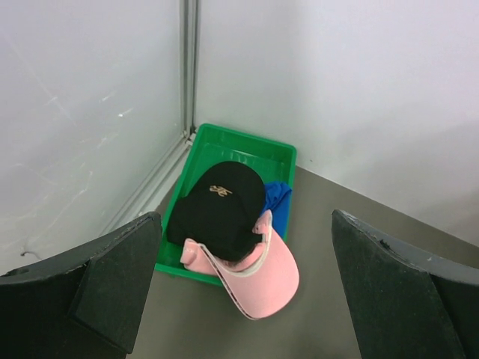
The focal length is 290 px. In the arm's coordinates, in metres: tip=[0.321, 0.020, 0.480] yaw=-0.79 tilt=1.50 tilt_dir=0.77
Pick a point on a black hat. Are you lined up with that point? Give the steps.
Black hat: pixel (221, 206)
Where the gripper would land if it went straight down: (195, 340)
Error right in the picture ≈ 0.019 m
Error up in the picture ≈ 0.218 m
Picture right, in the arm's axes = (cos(yaw), sin(yaw)) = (cos(-0.79), sin(-0.79)) = (0.704, -0.710)
Picture up, in the arm's axes = (-sin(yaw), cos(yaw)) = (0.710, 0.704)
Move = error right * picture right + error up * picture up = 0.019 * (0.704, -0.710) + 0.218 * (0.710, 0.704) = (0.168, 0.140) m
Target = tip + move = (0.321, 0.020) + (0.168, 0.140) = (0.489, 0.160) m
Length of the move = sqrt(0.168^2 + 0.140^2) = 0.219 m
Lined up (within 0.02 m)? 0.219 >= 0.02, so no
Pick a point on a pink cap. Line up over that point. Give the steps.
Pink cap: pixel (262, 269)
Where the gripper would land if it went straight down: (195, 340)
Error right in the picture ≈ 0.107 m
Error up in the picture ≈ 0.115 m
Picture right, in the arm's axes = (cos(yaw), sin(yaw)) = (cos(-0.79), sin(-0.79)) = (0.704, -0.710)
Picture up, in the arm's axes = (-sin(yaw), cos(yaw)) = (0.710, 0.704)
Move = error right * picture right + error up * picture up = 0.107 * (0.704, -0.710) + 0.115 * (0.710, 0.704) = (0.157, 0.005) m
Target = tip + move = (0.321, 0.020) + (0.157, 0.005) = (0.478, 0.025) m
Length of the move = sqrt(0.157^2 + 0.005^2) = 0.157 m
Lined up already (within 0.02 m)? 0.157 >= 0.02, so no
